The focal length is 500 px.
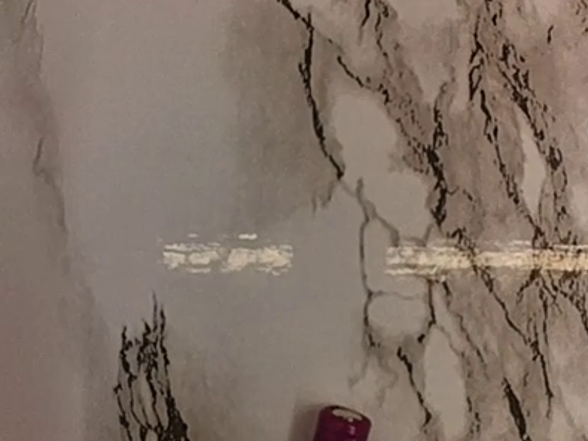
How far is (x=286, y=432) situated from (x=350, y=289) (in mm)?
32

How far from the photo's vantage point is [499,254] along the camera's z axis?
0.10 meters

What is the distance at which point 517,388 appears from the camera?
92 mm

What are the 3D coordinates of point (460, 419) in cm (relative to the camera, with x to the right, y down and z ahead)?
(3.4, 4.0, 9.3)

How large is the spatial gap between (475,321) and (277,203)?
4.6 cm

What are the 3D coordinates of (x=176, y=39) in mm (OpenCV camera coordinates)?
(-27, -41, 107)

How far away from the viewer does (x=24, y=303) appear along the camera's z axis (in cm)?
10.4

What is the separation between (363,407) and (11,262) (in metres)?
0.09

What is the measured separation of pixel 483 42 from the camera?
10.1 cm

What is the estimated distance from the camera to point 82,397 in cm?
10.1

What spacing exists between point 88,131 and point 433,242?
0.08 m

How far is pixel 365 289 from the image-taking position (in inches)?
3.83

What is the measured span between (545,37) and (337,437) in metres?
0.10

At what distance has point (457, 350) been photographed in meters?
0.09

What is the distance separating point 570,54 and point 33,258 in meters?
0.13

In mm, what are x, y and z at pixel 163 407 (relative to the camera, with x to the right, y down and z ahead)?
(-28, 39, 99)

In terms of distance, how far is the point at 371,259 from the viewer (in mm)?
98

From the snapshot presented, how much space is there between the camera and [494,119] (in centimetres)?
9.8
